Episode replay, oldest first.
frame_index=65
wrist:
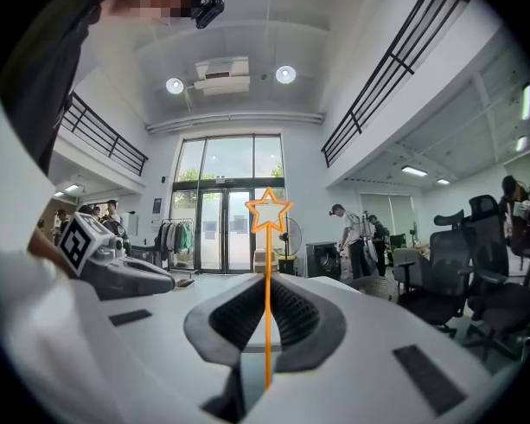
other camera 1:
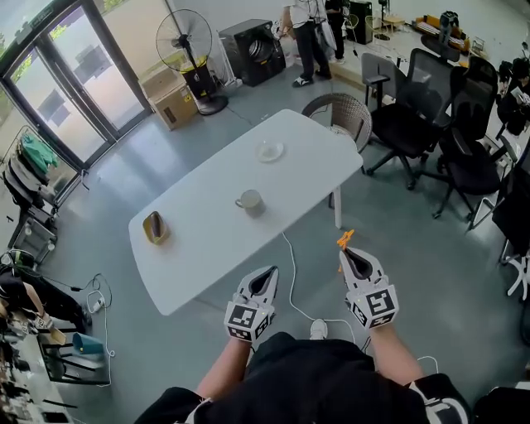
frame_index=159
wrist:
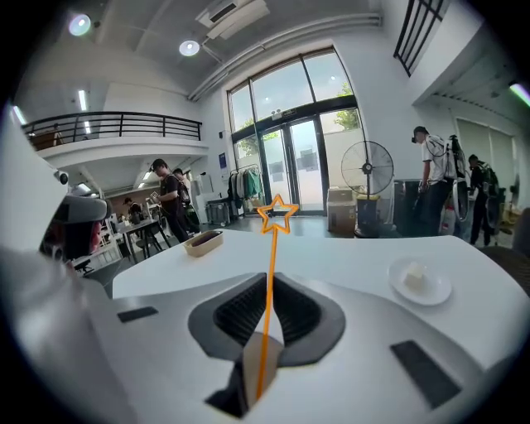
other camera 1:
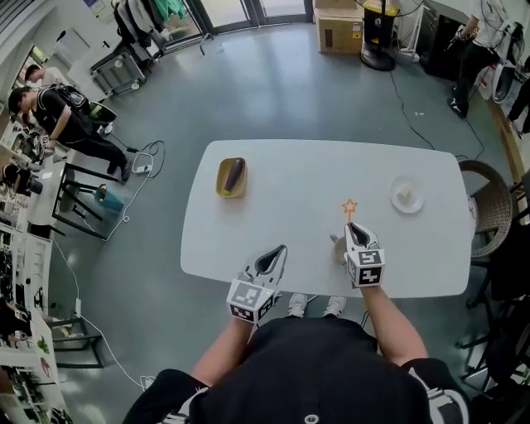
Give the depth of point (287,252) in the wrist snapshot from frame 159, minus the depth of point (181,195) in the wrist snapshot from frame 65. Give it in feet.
-11.0 feet
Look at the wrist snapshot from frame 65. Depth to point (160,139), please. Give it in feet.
12.4 feet
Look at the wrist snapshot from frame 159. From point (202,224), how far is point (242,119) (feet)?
12.5 feet
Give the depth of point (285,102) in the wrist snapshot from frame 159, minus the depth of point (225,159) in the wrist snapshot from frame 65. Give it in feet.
-4.5 feet
